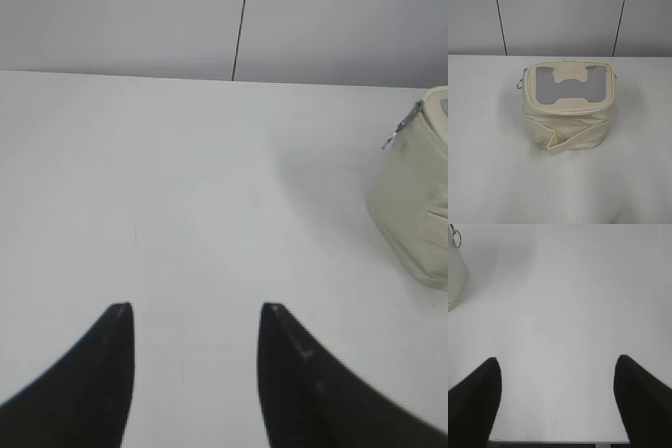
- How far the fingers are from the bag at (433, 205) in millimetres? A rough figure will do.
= 290
